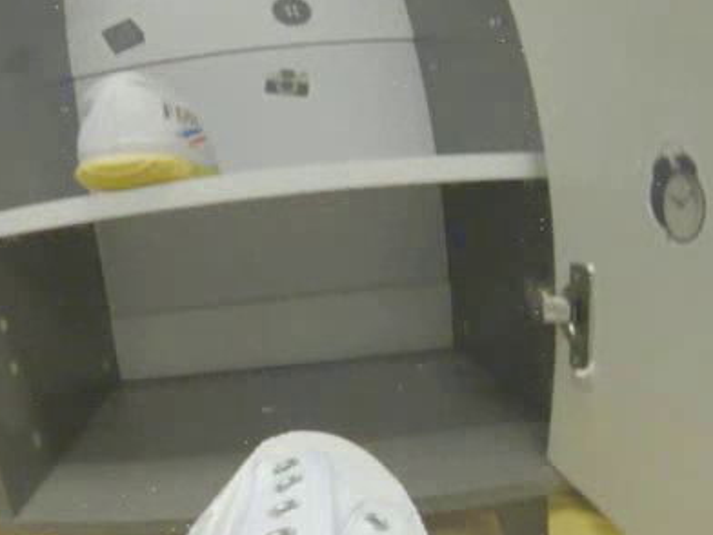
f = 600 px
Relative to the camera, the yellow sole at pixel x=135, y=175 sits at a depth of 299 millimeters.
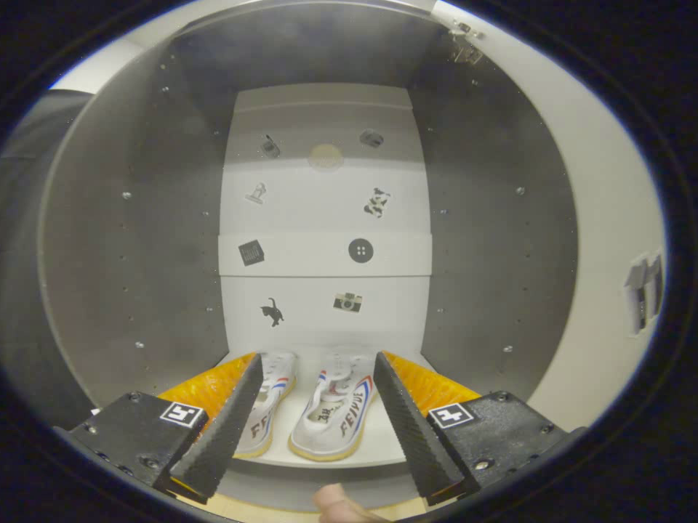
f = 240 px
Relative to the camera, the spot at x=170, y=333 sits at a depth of 203 millimeters.
